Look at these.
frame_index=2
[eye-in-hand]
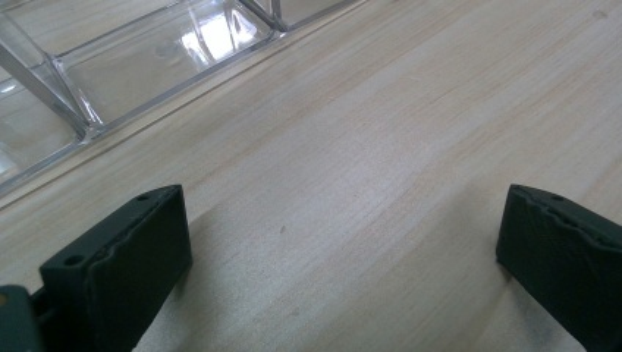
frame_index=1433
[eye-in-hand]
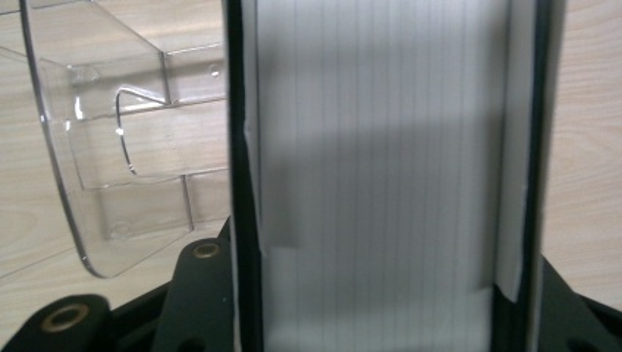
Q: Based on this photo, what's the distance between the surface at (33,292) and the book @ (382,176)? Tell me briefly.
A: Around 33.2 centimetres.
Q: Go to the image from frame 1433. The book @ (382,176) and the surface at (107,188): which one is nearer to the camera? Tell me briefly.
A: The book @ (382,176).
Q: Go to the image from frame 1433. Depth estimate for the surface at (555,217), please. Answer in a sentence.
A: The camera is 26.7 centimetres from the surface at (555,217).
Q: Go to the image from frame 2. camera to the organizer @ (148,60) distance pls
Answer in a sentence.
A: It's about 13.2 centimetres away.
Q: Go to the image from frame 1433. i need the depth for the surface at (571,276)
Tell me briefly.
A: Somewhere near 27.1 centimetres.
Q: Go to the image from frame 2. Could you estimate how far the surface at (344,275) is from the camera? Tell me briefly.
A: 9.4 centimetres from the camera.
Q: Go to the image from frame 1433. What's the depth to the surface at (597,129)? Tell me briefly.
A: Close to 26.1 centimetres.
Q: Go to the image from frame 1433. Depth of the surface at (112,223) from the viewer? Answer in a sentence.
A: The camera is 25.9 centimetres from the surface at (112,223).
